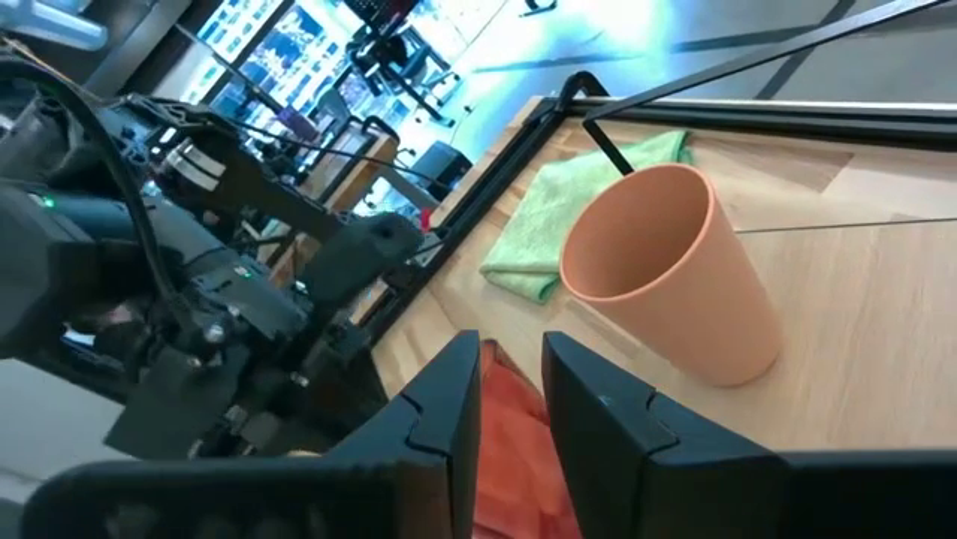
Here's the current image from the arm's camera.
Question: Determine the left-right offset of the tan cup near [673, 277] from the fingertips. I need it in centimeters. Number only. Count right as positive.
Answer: 7.4

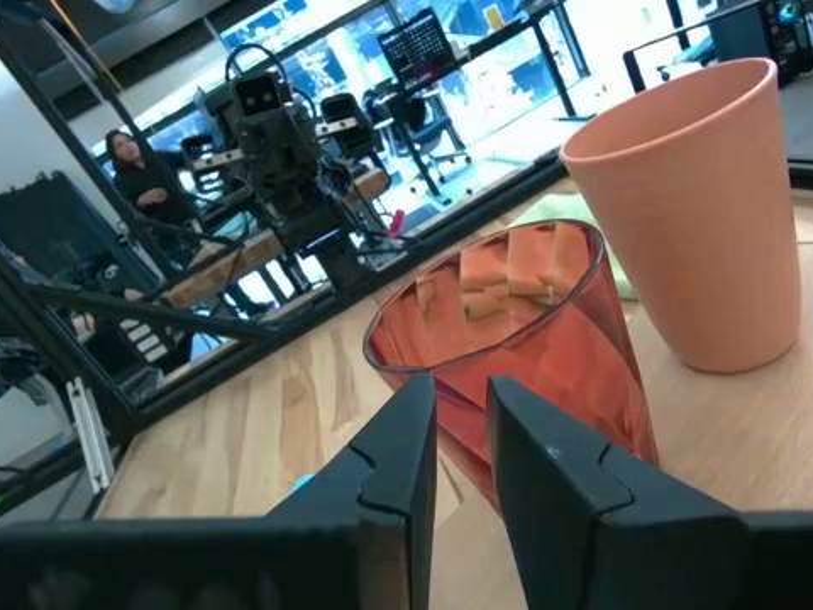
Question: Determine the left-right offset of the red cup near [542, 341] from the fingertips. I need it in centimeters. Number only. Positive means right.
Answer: 2.3

